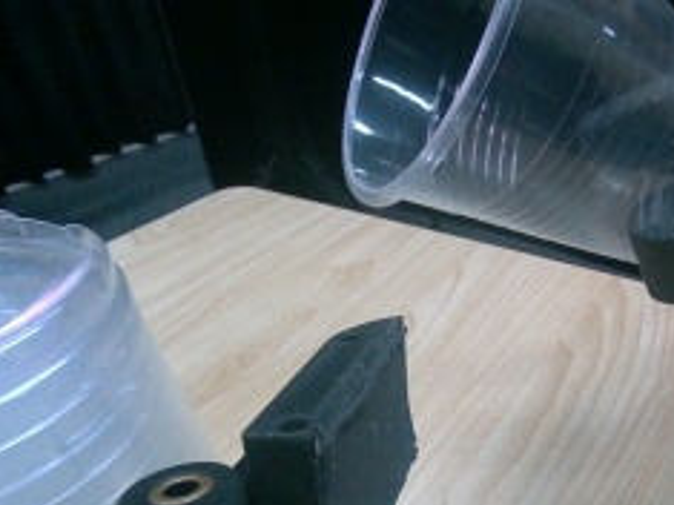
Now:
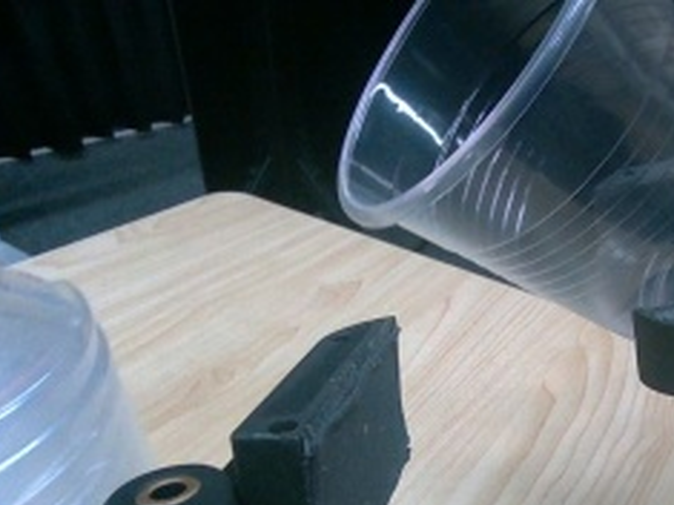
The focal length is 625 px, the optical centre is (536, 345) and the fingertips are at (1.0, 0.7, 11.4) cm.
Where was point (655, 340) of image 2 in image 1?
[654, 253]
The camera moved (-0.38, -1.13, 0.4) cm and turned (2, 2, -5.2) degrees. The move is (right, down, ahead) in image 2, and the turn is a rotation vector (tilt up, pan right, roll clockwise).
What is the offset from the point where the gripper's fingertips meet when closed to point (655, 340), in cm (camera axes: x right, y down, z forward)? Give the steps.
Same point in image 1: (654, 253)
Lens distortion: small
With the camera's turn undone = (654, 253) rotated by (-2, -2, 5.2) degrees = (638, 286)
Disparity in y = 286 − 340 = -54 px
Pixels from centre = 286 − 345 = -59 px
Depth = (focal length × move down − pixels from centre × move ahead) ÷ disparity = (625 × (-1.13) − (-59) × 0.4) ÷ (-54) = (-706.25 − (-23.6)) ÷ (-54) = -682.65 ÷ (-54) = 12.6 cm
Right of the camera = (x − centre x) × depth ÷ focal length = (655 − 536) × 12.6 ÷ 625 = 2.4 cm
Down from the camera = (y − centre y) × depth ÷ focal length = (340 − 345) × 12.6 ÷ 625 = -0.1 cm
From the fingertips = (right, down, depth) − fingertips = (2.4, -0.1, 12.6) − (1.0, 0.7, 11.4) = (1.4, -0.8, 1.2) cm
If I closed now, would that point be between the fingertips? maybe
